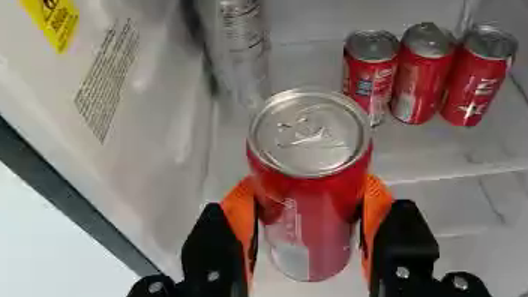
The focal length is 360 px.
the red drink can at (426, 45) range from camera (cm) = 35.6
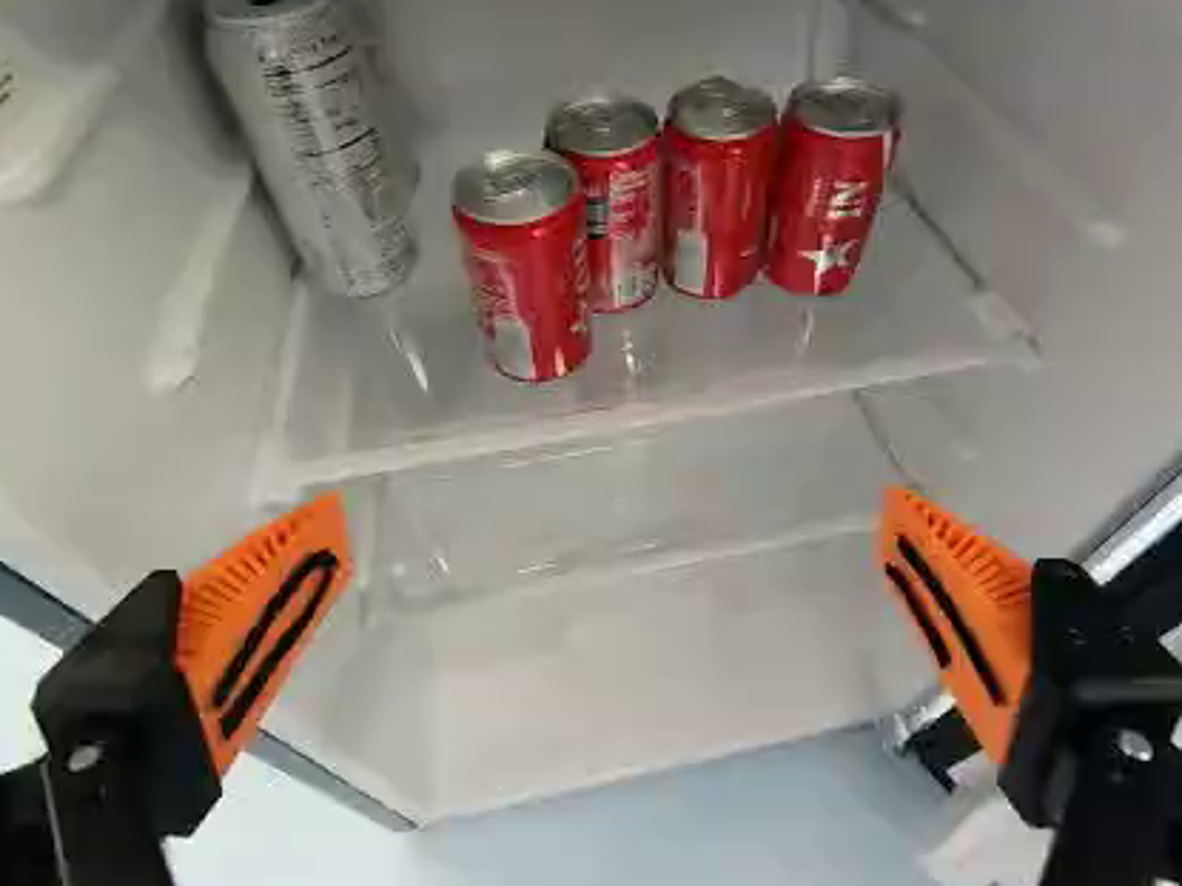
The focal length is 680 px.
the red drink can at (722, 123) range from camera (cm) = 31.8
